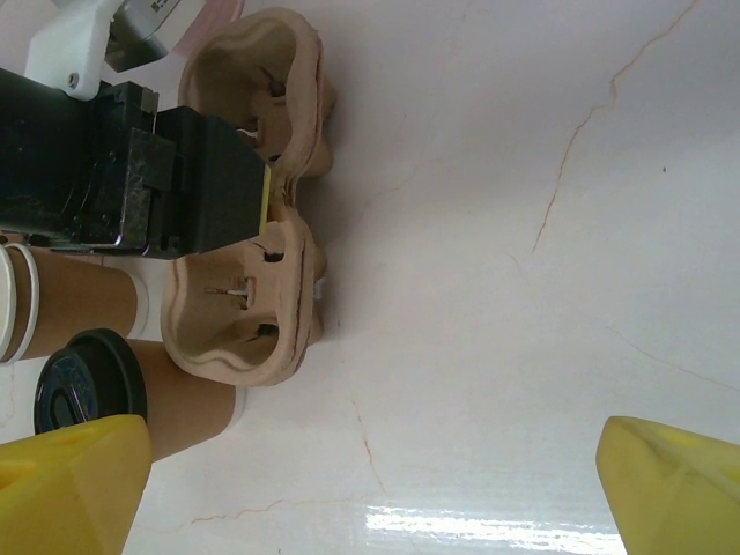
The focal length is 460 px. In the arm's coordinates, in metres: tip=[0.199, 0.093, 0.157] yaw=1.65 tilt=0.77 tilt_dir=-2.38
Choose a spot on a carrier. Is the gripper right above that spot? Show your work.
Carrier: pixel (239, 309)
Going straight down, the gripper lands at: (530, 375)
Gap right in the picture ≈ -0.181 m
Gap up in the picture ≈ 0.033 m
Picture right, in the arm's axes = (cos(yaw), sin(yaw)) = (cos(1.65), sin(1.65)) = (-0.079, 0.997)
Picture up, in the arm's axes = (-sin(yaw), cos(yaw)) = (-0.997, -0.079)
Move = gap right * picture right + gap up * picture up = -0.181 * (-0.079, 0.997) + 0.033 * (-0.997, -0.079) = (-0.019, -0.183) m
Target = tip + move = (0.199, 0.093) + (-0.019, -0.183) = (0.180, -0.090) m
Length of the move = sqrt((-0.019)^2 + (-0.183)^2) = 0.184 m
Lined up (within 0.02 m)? 0.184 >= 0.02, so no
